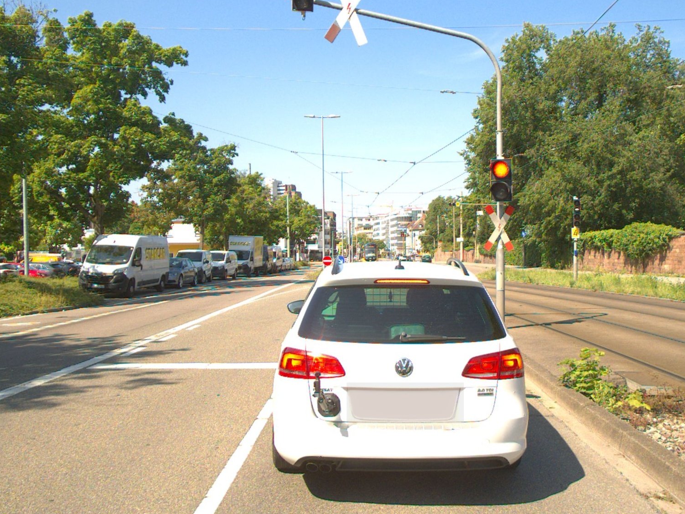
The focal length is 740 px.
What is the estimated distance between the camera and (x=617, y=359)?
30.7 feet

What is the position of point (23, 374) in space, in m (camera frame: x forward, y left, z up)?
(9.95, 4.16, -1.46)

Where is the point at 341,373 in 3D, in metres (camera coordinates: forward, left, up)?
(4.47, 0.01, -0.67)

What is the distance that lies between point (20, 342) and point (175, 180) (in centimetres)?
3338

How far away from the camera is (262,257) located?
63241 mm

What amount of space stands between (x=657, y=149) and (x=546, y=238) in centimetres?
1125

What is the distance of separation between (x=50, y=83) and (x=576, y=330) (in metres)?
21.0

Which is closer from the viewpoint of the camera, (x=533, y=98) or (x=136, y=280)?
(x=136, y=280)

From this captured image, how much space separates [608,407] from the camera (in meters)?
6.56

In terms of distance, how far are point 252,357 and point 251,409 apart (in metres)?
3.69

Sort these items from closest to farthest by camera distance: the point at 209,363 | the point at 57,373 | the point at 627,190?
the point at 57,373 < the point at 209,363 < the point at 627,190

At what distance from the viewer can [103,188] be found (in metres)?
34.2

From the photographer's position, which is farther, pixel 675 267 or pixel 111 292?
pixel 675 267

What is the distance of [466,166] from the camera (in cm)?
6029

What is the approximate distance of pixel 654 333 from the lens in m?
12.2

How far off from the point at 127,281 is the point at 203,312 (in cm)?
1140

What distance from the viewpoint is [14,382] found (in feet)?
30.0

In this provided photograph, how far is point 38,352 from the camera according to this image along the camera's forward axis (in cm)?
1225

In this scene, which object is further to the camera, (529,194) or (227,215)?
(227,215)

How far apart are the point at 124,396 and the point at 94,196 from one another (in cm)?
3058

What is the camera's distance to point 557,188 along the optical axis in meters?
51.4

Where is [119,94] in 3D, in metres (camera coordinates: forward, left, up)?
(36.82, 10.87, 7.57)

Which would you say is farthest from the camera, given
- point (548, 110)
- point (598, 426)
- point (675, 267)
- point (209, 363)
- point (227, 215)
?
point (227, 215)
